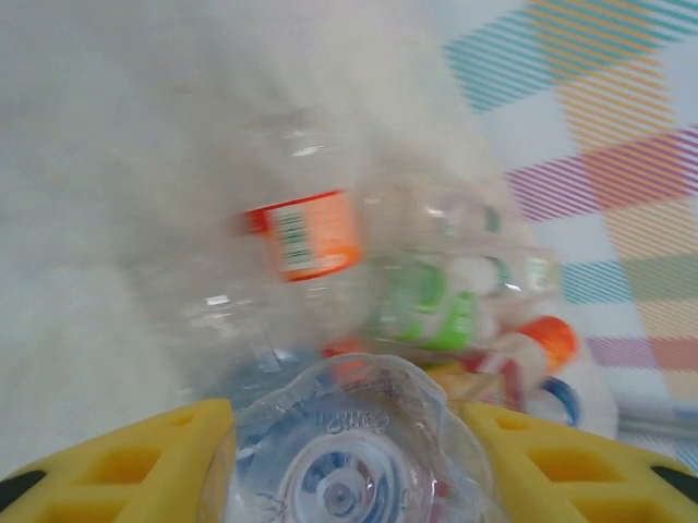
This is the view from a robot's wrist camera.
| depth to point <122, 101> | 209 millimeters |
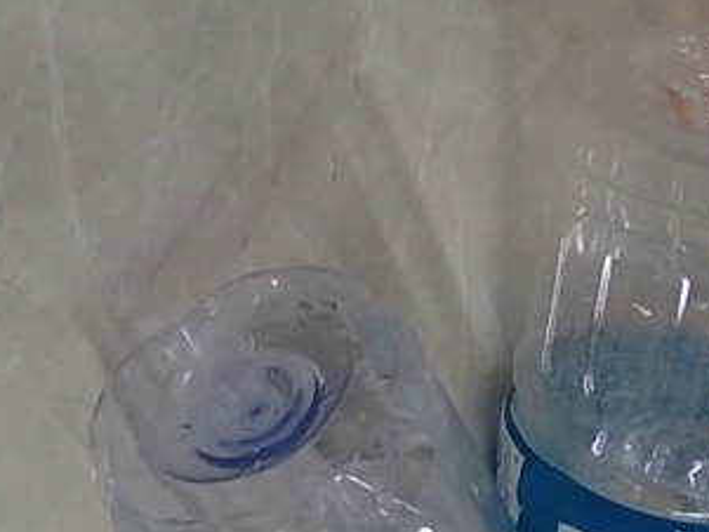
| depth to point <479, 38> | 172 millimeters |
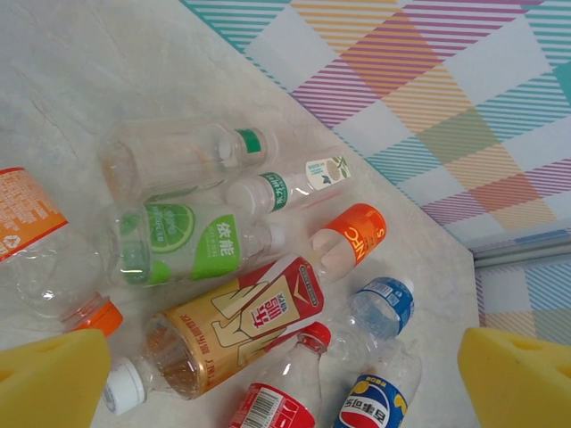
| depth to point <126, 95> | 311 millimeters |
